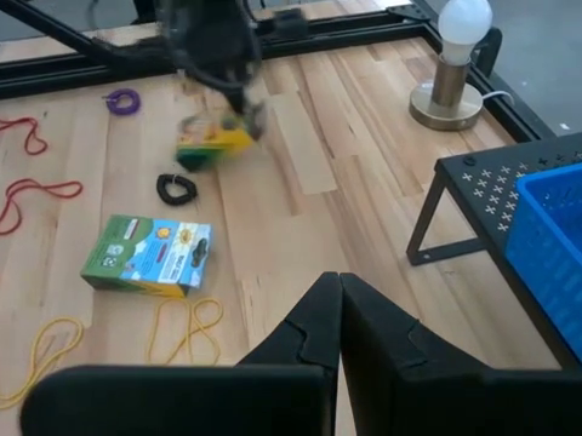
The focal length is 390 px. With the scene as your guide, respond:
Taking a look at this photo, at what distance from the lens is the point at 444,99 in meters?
0.52

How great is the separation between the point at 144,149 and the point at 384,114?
329 millimetres

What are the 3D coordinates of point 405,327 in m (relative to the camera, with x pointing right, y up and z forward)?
(0.021, -0.020, 0.071)

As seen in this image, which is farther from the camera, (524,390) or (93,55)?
(93,55)

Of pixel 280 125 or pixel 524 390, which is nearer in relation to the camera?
pixel 524 390

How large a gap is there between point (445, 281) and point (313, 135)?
25.7 centimetres

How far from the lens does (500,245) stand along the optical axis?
0.796ft

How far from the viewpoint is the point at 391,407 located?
0.06 m

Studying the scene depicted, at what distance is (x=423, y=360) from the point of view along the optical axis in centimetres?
5.9

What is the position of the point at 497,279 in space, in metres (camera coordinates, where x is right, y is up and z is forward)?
(0.205, -0.061, 0.379)

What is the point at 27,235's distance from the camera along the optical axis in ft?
1.45

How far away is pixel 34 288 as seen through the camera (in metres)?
0.40

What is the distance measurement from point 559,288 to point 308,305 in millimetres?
172

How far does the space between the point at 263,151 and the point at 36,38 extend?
0.52m

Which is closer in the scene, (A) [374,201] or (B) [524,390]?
(B) [524,390]

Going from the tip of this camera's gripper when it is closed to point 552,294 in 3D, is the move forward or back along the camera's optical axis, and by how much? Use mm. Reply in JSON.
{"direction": "forward", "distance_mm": 91}

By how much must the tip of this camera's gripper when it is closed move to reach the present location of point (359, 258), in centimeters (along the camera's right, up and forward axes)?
(5.6, -2.2, 29.3)

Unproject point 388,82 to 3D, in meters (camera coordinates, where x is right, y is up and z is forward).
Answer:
(0.150, 0.206, 0.593)

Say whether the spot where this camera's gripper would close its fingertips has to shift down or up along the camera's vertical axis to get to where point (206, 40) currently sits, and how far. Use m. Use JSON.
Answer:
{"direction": "up", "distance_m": 0.188}

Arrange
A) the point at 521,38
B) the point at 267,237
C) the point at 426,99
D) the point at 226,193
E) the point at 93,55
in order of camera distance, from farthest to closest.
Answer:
the point at 521,38 > the point at 93,55 > the point at 426,99 > the point at 226,193 > the point at 267,237

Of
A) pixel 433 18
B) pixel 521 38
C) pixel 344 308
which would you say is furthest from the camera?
pixel 521 38

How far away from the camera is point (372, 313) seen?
77 mm

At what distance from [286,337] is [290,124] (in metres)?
0.50

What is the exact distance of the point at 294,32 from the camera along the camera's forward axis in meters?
0.40

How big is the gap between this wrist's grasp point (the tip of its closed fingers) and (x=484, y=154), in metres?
0.24

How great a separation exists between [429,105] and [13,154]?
55.5 cm

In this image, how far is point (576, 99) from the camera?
1908mm
